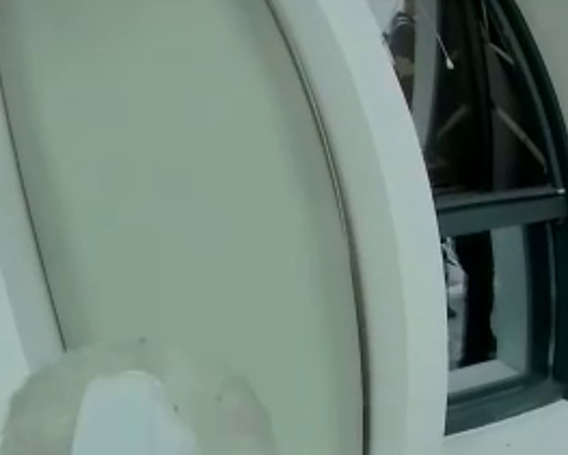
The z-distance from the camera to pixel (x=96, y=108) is seven hundred ninety-seven millimetres.
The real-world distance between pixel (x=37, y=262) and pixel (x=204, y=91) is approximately six hundred forty-five millimetres.
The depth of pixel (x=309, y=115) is eight hundred sixty-six millimetres.
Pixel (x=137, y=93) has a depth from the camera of eight hundred sixteen millimetres.
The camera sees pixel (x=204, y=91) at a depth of eight hundred thirty-nine millimetres.
